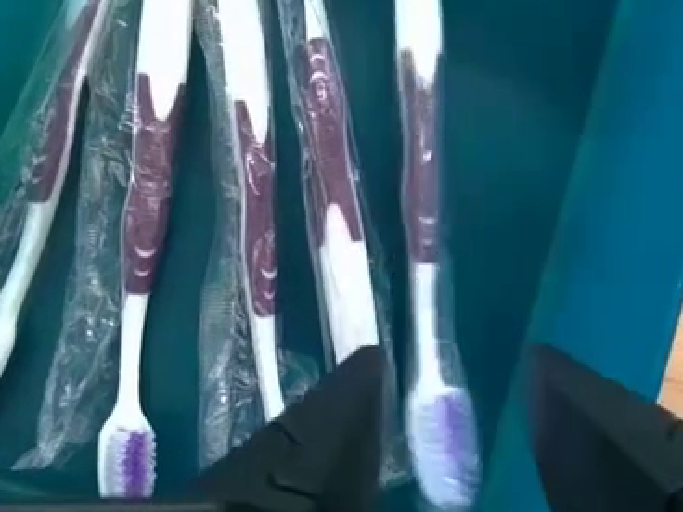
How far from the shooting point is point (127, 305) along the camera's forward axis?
16.9 centimetres

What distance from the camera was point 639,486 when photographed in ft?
0.20

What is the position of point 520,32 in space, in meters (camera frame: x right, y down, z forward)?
(0.055, -0.069, 0.180)

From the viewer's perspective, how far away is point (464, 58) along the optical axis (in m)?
0.18

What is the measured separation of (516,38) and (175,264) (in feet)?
0.40

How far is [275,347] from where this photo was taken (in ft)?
0.56

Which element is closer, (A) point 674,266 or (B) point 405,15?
(A) point 674,266

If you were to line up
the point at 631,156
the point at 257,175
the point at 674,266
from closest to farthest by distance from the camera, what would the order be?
the point at 674,266, the point at 631,156, the point at 257,175

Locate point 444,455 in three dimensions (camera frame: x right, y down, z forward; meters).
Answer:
(0.028, 0.054, 0.159)

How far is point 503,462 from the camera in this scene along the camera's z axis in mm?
166

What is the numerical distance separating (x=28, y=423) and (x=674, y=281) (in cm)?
17.2

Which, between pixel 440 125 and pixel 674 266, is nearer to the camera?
pixel 674 266

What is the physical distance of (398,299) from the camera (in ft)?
0.56

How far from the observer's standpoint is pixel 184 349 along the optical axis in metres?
0.17

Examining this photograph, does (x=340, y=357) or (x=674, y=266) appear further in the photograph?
(x=340, y=357)

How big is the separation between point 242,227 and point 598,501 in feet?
0.40

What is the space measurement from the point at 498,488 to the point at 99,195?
0.451 ft

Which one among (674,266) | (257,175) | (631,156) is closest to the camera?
(674,266)

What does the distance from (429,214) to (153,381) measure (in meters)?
0.09

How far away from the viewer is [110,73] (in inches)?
6.89

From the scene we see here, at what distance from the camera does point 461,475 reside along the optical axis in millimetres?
158

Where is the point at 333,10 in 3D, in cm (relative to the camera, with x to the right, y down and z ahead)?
(-0.2, -7.2, 17.7)

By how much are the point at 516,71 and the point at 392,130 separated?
4.3 cm
